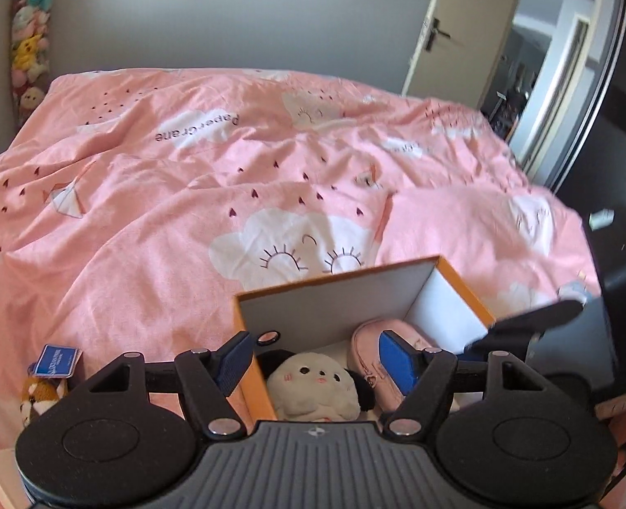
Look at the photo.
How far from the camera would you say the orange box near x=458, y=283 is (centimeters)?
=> 28.3 centimeters
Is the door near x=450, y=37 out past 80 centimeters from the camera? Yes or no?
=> yes
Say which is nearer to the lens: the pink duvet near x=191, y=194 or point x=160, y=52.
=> the pink duvet near x=191, y=194
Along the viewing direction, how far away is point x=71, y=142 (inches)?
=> 16.6 inches
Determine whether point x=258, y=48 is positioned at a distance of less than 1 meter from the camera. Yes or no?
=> no
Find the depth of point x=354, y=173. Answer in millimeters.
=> 579 millimeters
